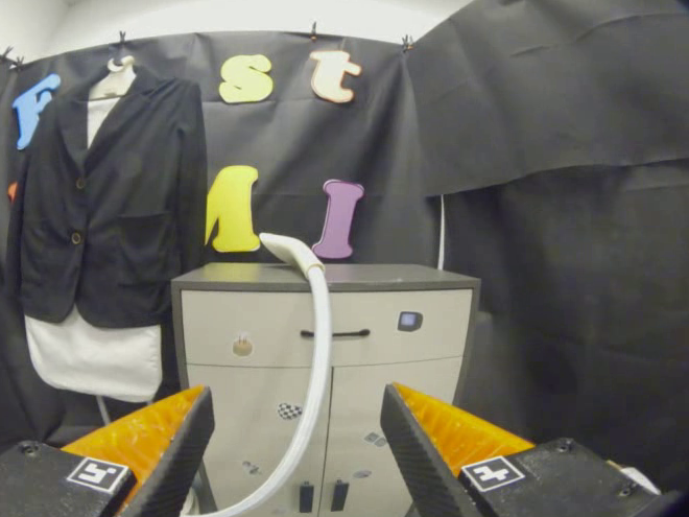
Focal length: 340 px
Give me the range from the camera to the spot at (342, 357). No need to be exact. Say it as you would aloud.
Fifty-six centimetres.
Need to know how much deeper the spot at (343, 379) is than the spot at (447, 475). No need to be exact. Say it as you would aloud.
Forty-nine centimetres.
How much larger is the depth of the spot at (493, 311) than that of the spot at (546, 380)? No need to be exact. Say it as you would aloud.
Twenty-one centimetres.
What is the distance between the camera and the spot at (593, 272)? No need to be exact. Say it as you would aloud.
Sixty-three centimetres.
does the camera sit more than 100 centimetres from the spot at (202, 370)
Nope.
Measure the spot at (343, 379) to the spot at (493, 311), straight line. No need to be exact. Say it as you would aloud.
Fifty-eight centimetres.
